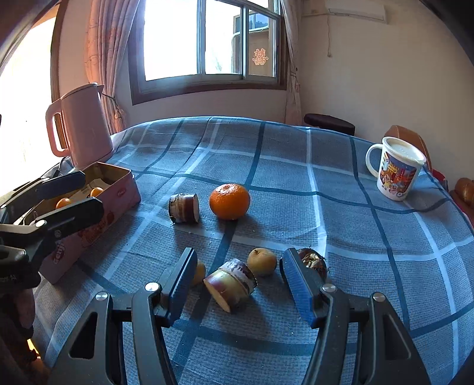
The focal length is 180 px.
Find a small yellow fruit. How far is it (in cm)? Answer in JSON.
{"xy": [262, 261], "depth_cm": 14.8}
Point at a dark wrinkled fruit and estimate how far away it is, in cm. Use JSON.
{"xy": [312, 262], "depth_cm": 13.7}
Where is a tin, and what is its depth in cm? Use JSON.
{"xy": [118, 192], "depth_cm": 20.9}
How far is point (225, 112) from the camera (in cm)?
151.1
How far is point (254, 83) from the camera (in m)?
1.577
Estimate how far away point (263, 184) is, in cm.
28.0
